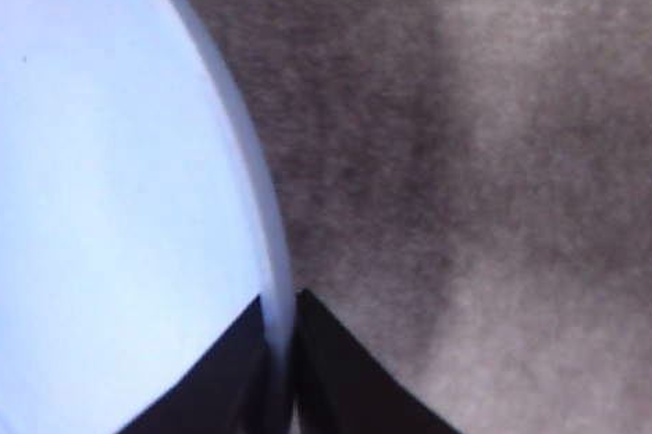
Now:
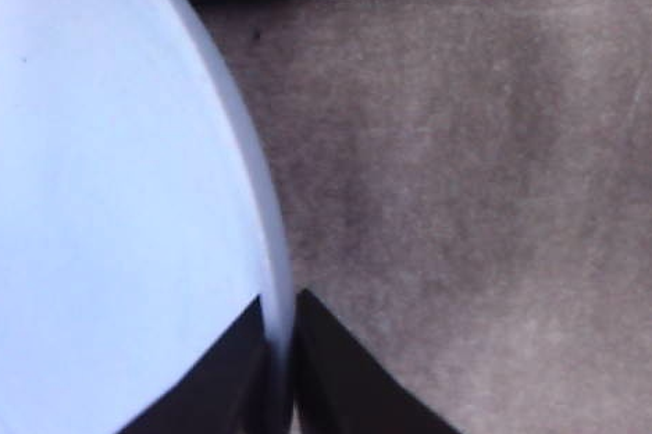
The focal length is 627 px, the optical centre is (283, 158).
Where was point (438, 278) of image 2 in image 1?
[554, 243]
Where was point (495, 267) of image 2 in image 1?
[651, 236]
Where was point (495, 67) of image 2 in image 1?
out of view
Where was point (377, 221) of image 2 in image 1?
[463, 151]
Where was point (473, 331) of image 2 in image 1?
[602, 324]
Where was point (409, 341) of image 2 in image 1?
[499, 325]
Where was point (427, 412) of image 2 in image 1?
on the gripper
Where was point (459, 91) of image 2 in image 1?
out of view
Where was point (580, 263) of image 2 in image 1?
out of view
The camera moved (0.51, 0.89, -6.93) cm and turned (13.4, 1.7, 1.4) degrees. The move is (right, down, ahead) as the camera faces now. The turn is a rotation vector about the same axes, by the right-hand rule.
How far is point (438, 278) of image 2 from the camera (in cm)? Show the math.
In image 1: (554, 243)
Lens distortion: small
Without the rotation = (554, 243) rotated by (-13.4, -1.7, -1.4) degrees = (552, 391)
Shift in x = 552 - 438 = 114 px
Pixels from centre = 552 - 283 = 269 px
Depth = (focal length * move right - pixels from centre * move ahead) / shift = (627 * 0.51 - 269 * (-6.93)) / 114 = (319.77 - (-1864.17)) / 114 = 2183.94 / 114 = 19.2 cm
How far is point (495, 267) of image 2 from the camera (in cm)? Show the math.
In image 1: (651, 236)
Lens distortion: small
Without the rotation = (651, 236) rotated by (-13.4, -1.7, -1.4) degrees = (650, 380)
Shift in x = 650 - 495 = 155 px
Pixels from centre = 650 - 283 = 367 px
Depth = (focal length * move right - pixels from centre * move ahead) / shift = (627 * 0.51 - 367 * (-6.93)) / 155 = (319.77 - (-2543.31)) / 155 = 2863.08 / 155 = 18.5 cm
